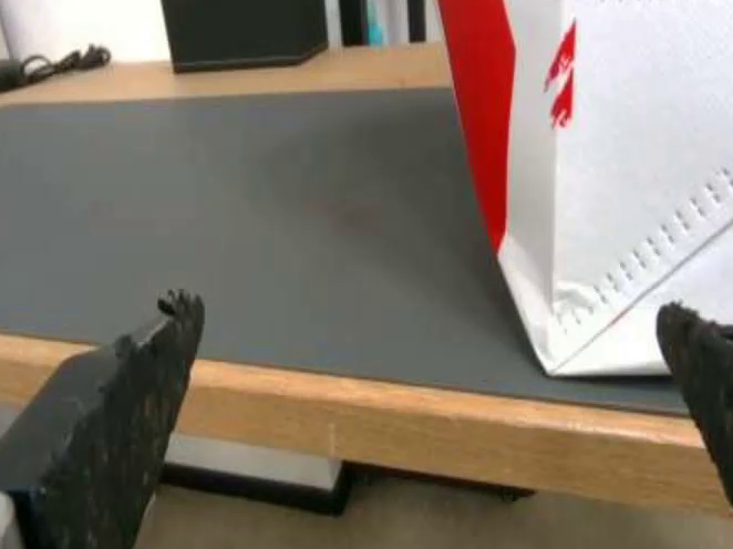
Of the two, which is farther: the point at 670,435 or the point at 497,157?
the point at 497,157

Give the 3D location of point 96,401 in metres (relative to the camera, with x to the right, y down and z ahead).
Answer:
(-0.043, 0.015, 0.087)

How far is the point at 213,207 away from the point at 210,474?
102.3 centimetres

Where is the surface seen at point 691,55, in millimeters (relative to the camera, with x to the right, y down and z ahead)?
(107, -54, 177)

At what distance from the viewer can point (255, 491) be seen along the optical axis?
4.085 feet

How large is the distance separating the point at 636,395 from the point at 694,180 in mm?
64

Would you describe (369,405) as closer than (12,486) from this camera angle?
No

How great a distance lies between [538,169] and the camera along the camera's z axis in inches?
8.21

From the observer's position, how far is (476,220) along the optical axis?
1.055 ft

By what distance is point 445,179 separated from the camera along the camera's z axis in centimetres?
37.2

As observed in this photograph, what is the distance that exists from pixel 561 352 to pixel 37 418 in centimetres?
18.5

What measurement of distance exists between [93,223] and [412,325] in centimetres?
24.7

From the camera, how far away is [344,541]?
1.128 m

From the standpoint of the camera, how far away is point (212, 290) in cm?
28.6

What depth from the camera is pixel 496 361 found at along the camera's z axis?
8.88 inches

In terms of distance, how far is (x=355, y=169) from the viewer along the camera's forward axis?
1.317 feet

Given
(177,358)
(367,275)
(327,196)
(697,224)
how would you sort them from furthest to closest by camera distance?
(327,196), (367,275), (697,224), (177,358)

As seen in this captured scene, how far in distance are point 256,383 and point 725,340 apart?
180 mm

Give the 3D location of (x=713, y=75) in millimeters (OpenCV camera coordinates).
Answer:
(114, -49, 176)

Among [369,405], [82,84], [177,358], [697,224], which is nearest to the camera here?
[177,358]

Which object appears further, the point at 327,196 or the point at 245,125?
the point at 245,125

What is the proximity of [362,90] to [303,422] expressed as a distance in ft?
1.353

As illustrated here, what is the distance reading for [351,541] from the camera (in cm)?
112.6
